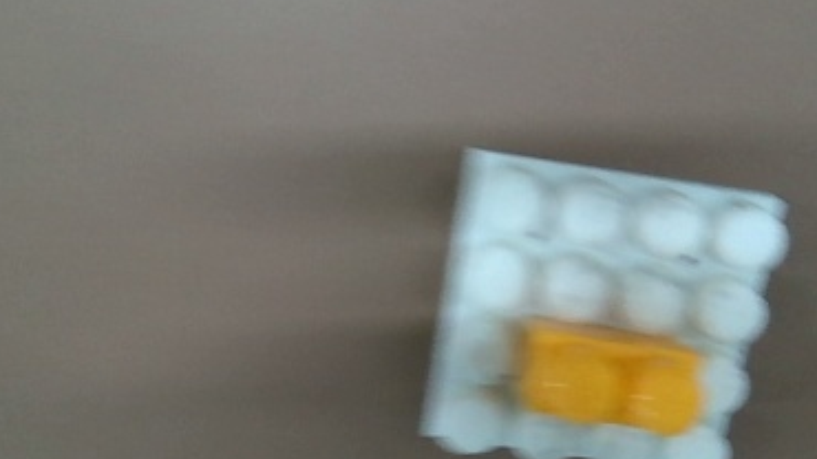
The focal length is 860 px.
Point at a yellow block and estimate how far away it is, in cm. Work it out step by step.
Position in the image: (584, 374)
Edge pixels: (522, 366), (699, 390)
Span in pixels = sqrt((699 - 522)**2 + (390 - 366)**2) = 179 px
Actual span ~ 6.6 cm
Depth = focal length * actual span / span in pixels = 860 * 6.6 / 179 = 31.7 cm
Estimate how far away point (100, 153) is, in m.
0.350
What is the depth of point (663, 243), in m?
0.346
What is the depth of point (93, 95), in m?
0.345
